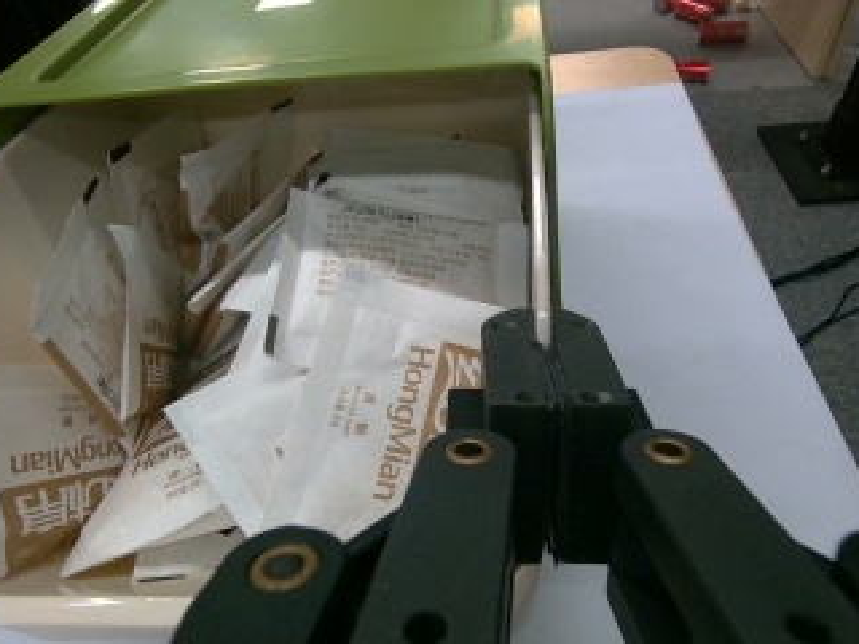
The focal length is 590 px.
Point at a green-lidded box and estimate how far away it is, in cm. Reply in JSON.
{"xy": [412, 65], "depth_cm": 10.6}
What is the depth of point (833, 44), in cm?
157.9
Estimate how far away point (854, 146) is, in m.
1.293
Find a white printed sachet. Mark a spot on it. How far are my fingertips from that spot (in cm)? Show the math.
Where the fingertips would meet: pixel (533, 355), depth ≈ 11.2 cm
White printed sachet: pixel (36, 457), depth ≈ 12.8 cm
Ahead = object depth - fingertip depth = 12.8 - 11.2 = 1.6 cm
Right of the fingertips ≈ -10.8 cm
Down from the fingertips ≈ 2.3 cm
Distance = √(ahead² + right² + down²) = √(1.6² + (-10.8)² + 2.3²) = 11.2 cm
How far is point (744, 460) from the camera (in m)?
0.196
